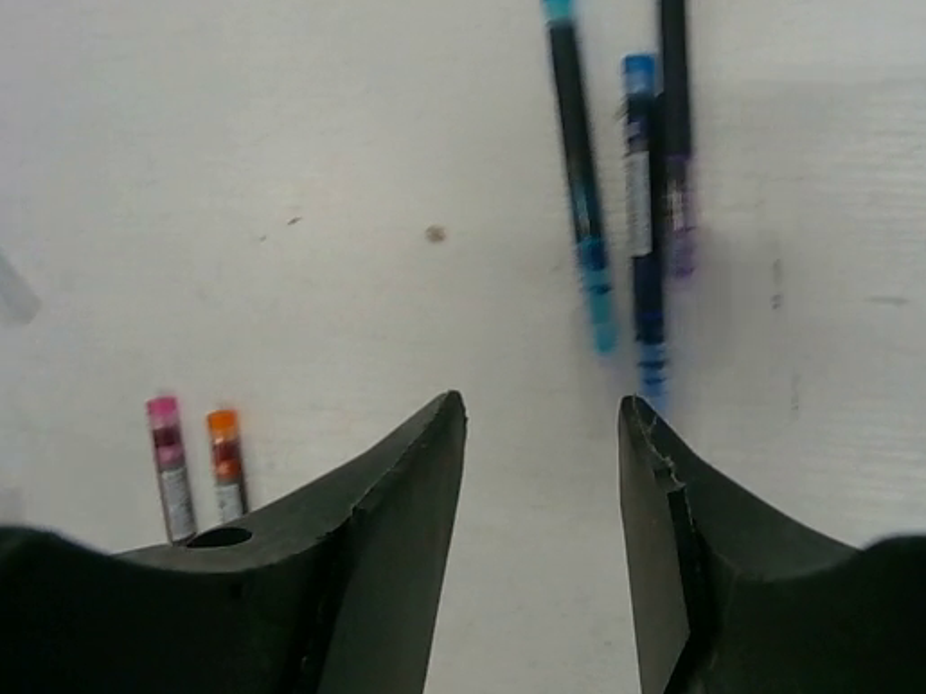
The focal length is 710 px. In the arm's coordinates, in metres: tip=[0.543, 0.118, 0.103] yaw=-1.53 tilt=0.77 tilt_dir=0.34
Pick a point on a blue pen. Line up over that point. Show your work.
Blue pen: pixel (587, 207)
Where the gripper would land: (620, 346)
Offset right in the picture ≈ -0.010 m
Offset up in the picture ≈ 0.044 m
Picture right, in the arm's axes = (cos(yaw), sin(yaw)) = (cos(-1.53), sin(-1.53)) = (0.041, -0.999)
Picture up, in the arm's axes = (-sin(yaw), cos(yaw)) = (0.999, 0.041)
Move = offset right × picture right + offset up × picture up = -0.010 × (0.041, -0.999) + 0.044 × (0.999, 0.041) = (0.044, 0.012) m
New position = tip + move = (0.543, 0.118) + (0.044, 0.012) = (0.587, 0.130) m
Distance to move = √(0.044² + 0.012²) = 0.046 m
Lined up before the move (within 0.02 m)? 0.046 ≥ 0.02, so no
